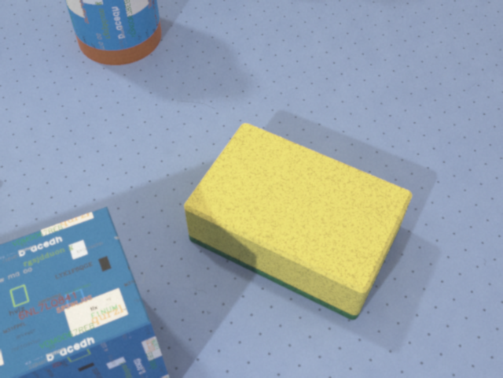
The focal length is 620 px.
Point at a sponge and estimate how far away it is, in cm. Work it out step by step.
Position in the image: (297, 218)
Endpoints: (207, 173), (385, 257)
Apparent size = √((385 - 207)² + (257 - 173)²) = 197 px
Real size ≈ 11.1 cm
Depth = focal length × real size / apparent size = 620 × 11.1 / 197 = 34.9 cm
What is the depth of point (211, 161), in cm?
41.5
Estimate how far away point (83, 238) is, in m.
0.276
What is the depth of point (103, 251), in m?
0.272
